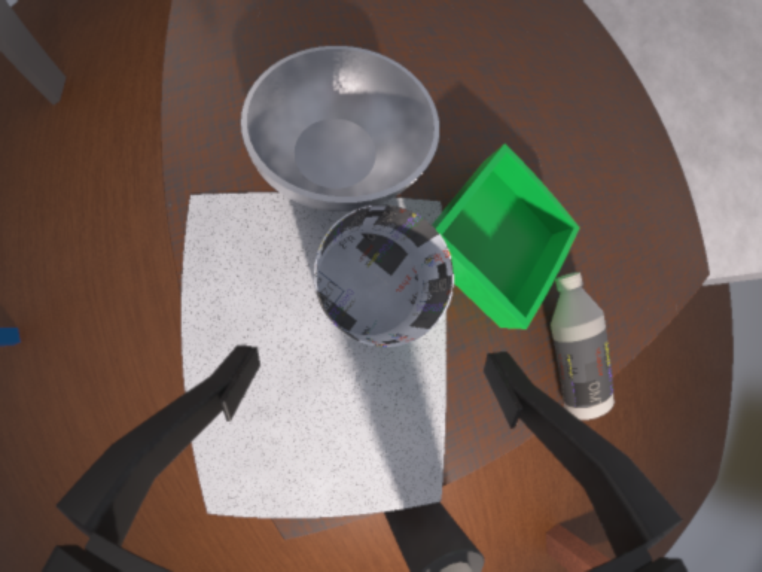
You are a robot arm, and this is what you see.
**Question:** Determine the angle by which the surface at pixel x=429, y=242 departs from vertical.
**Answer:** roughly 1 degree

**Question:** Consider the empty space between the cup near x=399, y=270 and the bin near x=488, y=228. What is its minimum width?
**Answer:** roughly 1.0 cm

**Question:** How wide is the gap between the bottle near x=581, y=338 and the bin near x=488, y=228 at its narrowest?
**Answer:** roughly 1.5 cm

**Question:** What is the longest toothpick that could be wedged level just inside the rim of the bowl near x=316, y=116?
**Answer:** roughly 15.0 cm

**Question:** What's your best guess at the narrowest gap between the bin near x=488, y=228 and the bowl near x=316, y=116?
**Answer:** roughly 4.1 cm

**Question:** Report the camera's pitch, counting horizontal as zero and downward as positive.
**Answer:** roughly 76 degrees

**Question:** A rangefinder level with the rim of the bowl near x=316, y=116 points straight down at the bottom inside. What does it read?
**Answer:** roughly 6.8 cm

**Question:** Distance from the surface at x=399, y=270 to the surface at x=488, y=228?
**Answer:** roughly 10.9 cm

